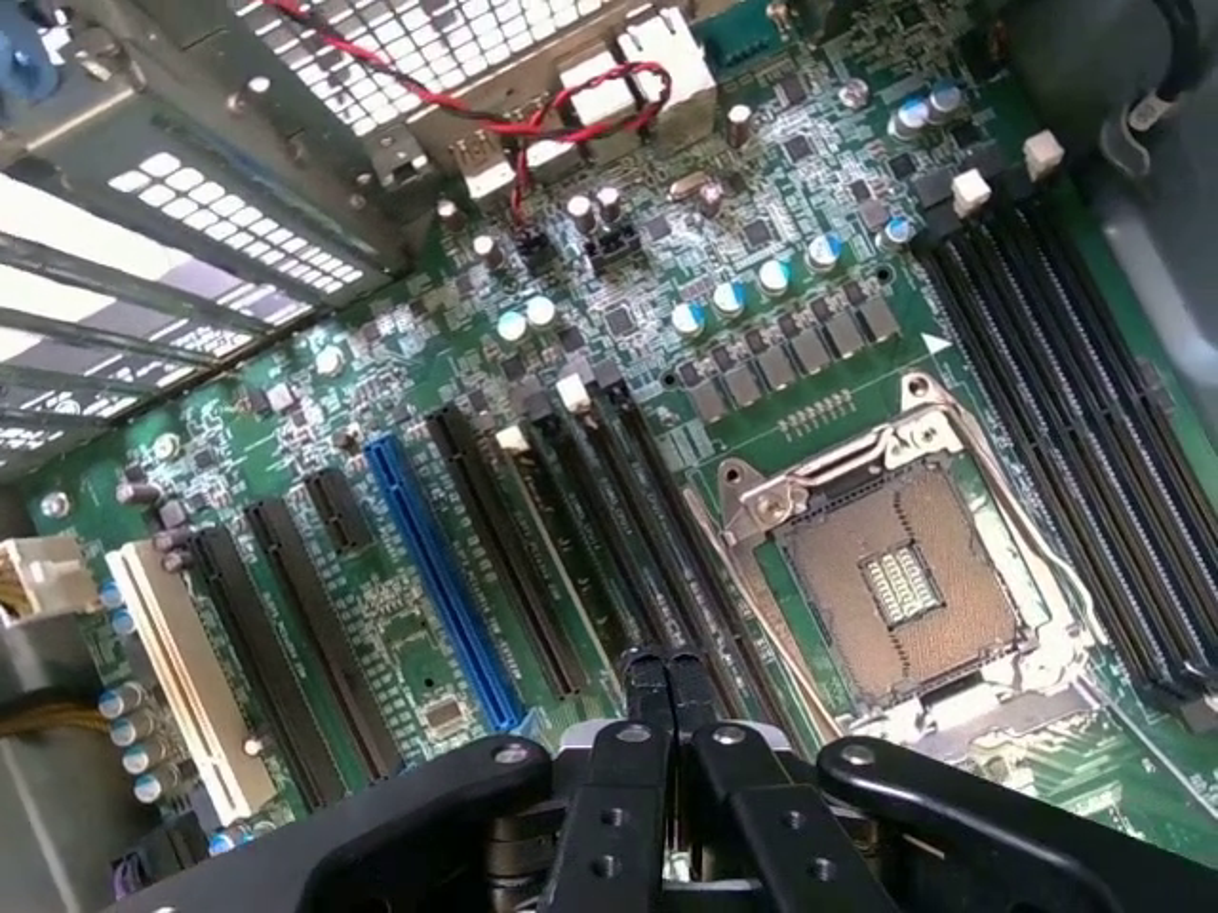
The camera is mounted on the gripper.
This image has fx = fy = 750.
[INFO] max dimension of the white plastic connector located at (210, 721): 84 mm
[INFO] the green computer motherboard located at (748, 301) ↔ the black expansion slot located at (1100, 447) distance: 103 mm
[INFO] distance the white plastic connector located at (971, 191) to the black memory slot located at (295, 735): 236 mm
